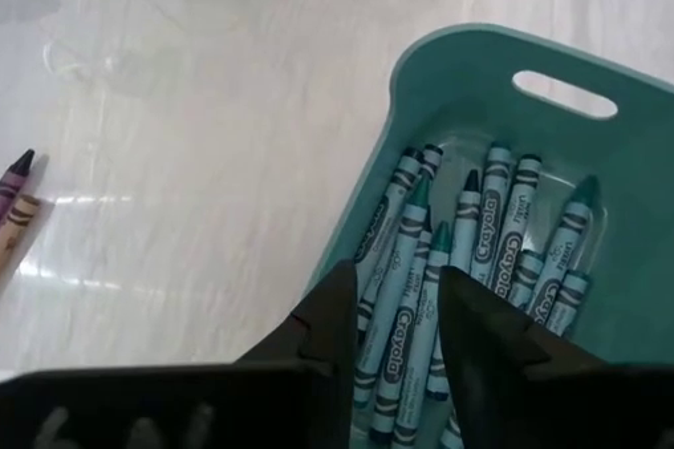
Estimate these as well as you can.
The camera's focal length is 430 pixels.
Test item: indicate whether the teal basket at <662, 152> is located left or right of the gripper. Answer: right
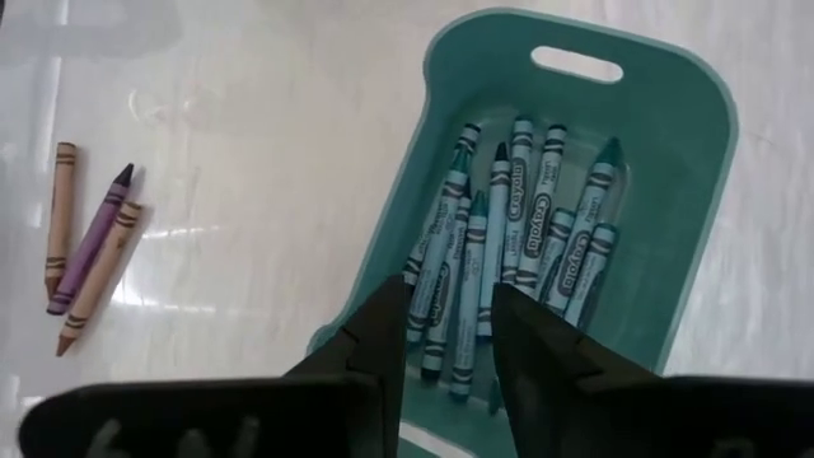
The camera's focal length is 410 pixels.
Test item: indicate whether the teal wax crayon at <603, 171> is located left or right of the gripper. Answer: right
